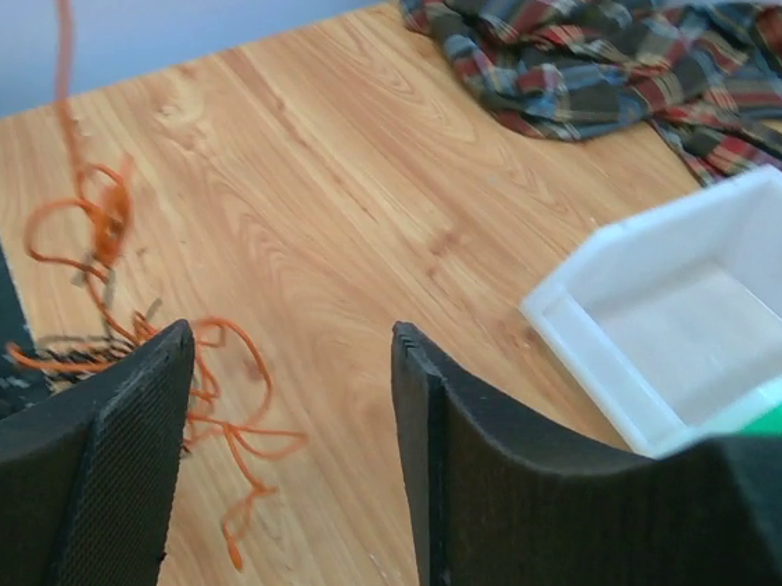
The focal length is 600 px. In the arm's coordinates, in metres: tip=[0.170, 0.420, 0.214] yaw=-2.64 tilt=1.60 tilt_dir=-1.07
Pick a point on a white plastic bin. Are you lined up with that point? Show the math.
White plastic bin: pixel (728, 294)
Spot straight below the gripper: (302, 565)
Error right in the image ≈ 0.287 m
Error up in the image ≈ 0.169 m
Image right, in the arm's axes = (cos(yaw), sin(yaw)) = (cos(-2.64), sin(-2.64)) = (-0.877, -0.481)
Image up, in the arm's axes = (-sin(yaw), cos(yaw)) = (0.481, -0.877)
Move = error right * image right + error up * image up = 0.287 * (-0.877, -0.481) + 0.169 * (0.481, -0.877) = (-0.170, -0.286) m
Target = tip + move = (0.170, 0.420) + (-0.170, -0.286) = (0.000, 0.134) m
Distance to move = sqrt((-0.170)^2 + (-0.286)^2) = 0.333 m
Lined up (within 0.02 m)? 0.333 >= 0.02, so no
